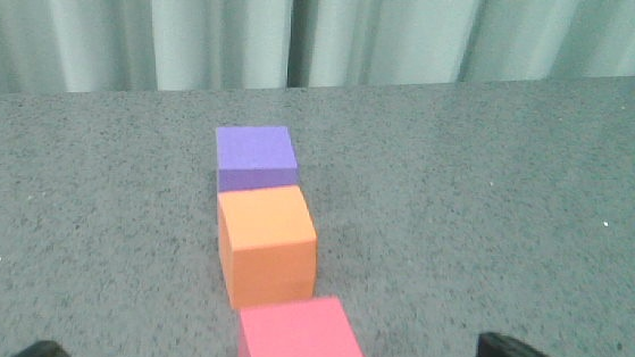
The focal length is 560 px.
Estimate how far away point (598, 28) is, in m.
0.692
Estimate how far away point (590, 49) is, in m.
0.709
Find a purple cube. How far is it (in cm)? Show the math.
Location: (256, 156)
Edge pixels: (218, 159), (294, 157)
Apparent size = √((294 - 218)² + (159 - 157)²) = 76 px
Actual size ≈ 5.9 cm
Depth = focal length · actual size / apparent size = 560 · 5.9 / 76 = 43.5 cm
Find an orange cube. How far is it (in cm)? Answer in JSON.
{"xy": [268, 239], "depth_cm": 36.0}
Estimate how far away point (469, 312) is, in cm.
40.6
